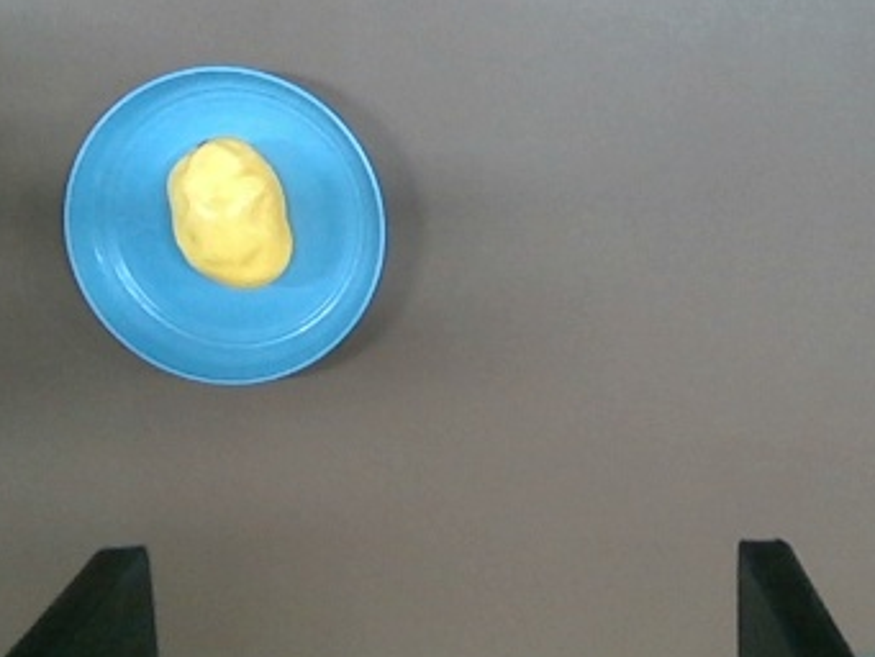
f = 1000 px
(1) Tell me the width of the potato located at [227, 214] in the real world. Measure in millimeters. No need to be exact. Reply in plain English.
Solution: The potato located at [227, 214] has a width of 64mm.
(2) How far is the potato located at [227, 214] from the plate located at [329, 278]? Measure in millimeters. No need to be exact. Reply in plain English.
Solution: The segment joining the potato located at [227, 214] and the plate located at [329, 278] has a length of 81mm.
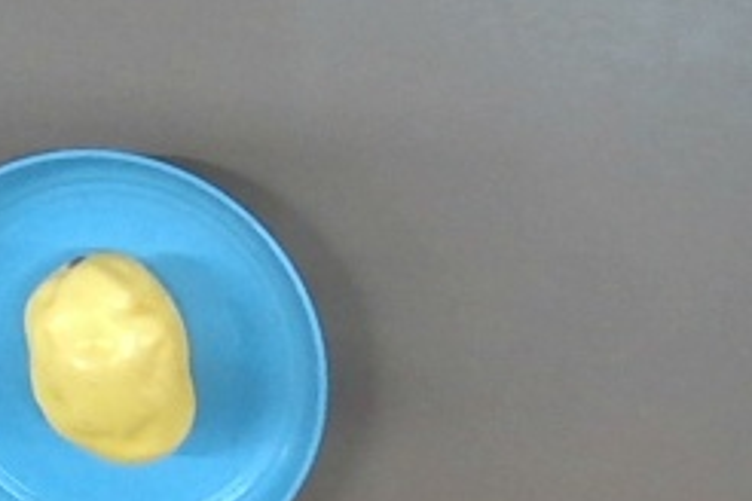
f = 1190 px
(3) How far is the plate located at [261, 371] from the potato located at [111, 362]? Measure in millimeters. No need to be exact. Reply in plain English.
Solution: The segment joining the plate located at [261, 371] and the potato located at [111, 362] has a length of 71mm.
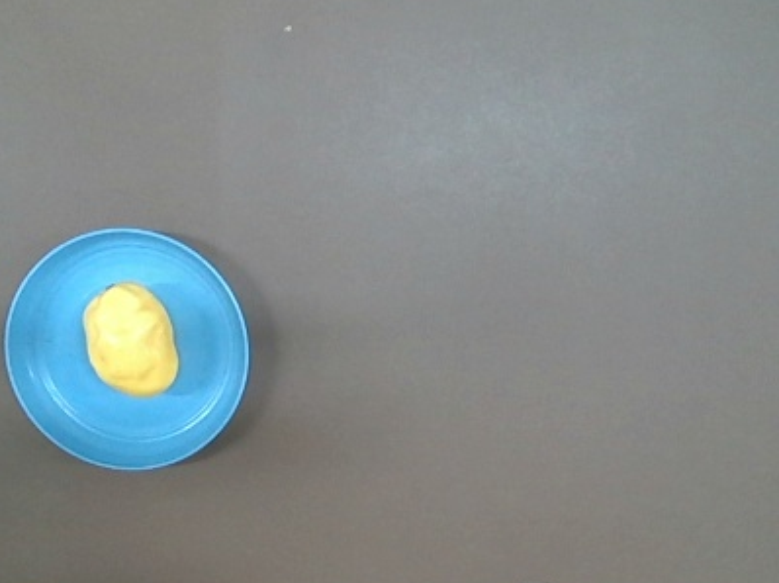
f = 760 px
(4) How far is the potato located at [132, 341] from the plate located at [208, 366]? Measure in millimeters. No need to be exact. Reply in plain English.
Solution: The segment joining the potato located at [132, 341] and the plate located at [208, 366] has a length of 71mm.
